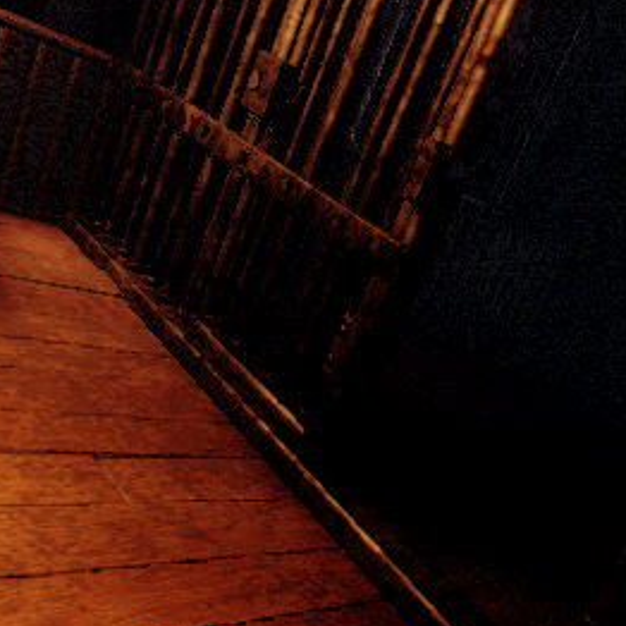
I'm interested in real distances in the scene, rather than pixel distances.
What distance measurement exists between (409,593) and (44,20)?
123 inches

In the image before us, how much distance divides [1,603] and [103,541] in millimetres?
323

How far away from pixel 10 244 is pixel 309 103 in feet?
5.24

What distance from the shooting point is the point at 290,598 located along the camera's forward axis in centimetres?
196

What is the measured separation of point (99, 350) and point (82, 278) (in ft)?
2.28

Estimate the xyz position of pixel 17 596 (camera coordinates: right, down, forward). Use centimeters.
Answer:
(-59, 60, 169)

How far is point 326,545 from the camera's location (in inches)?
88.8

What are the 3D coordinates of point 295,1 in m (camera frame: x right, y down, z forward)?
(-0.02, -1.10, 3.00)

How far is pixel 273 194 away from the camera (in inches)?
113

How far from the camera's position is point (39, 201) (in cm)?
421

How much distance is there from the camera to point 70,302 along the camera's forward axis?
11.0ft

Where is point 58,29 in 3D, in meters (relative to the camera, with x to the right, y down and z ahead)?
(-1.08, -1.24, 3.98)

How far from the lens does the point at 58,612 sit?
167cm

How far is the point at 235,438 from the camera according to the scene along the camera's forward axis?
107 inches

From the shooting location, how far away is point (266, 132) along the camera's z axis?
10.0ft

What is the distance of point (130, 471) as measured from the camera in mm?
2291
